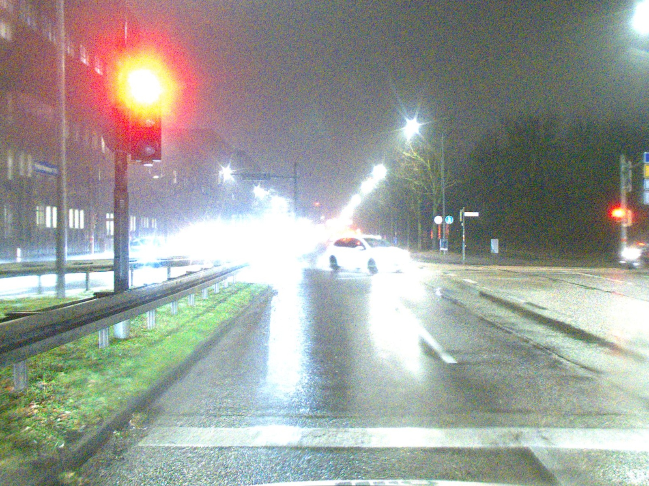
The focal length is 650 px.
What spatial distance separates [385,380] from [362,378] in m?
0.33

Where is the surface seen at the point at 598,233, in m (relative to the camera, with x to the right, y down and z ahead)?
(21.26, -0.71, 49.92)

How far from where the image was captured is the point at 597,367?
26.0ft

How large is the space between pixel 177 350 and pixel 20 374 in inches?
97.7

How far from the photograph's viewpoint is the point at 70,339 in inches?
220

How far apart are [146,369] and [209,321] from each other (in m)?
3.76

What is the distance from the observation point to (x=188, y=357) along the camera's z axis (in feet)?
25.2

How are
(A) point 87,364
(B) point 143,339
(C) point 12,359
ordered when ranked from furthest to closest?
1. (B) point 143,339
2. (A) point 87,364
3. (C) point 12,359

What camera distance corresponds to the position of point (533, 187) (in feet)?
207

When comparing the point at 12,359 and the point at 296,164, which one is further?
the point at 296,164

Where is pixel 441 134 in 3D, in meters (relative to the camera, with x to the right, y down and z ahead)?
(10.07, -8.94, 56.16)

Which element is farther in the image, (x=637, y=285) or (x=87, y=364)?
(x=637, y=285)

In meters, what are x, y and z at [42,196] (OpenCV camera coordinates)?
(-23.03, -3.64, 54.69)

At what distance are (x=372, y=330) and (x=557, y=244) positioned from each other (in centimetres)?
4386

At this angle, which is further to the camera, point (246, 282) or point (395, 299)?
point (246, 282)

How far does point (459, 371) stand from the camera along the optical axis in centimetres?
764

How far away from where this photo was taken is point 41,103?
2284 inches

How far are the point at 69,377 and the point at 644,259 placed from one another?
3070 centimetres

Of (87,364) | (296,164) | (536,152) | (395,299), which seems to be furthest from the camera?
(536,152)

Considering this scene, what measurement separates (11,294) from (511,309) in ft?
33.5

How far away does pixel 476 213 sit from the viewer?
4578 centimetres

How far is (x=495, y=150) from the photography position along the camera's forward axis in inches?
2915

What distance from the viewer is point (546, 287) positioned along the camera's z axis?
62.0ft
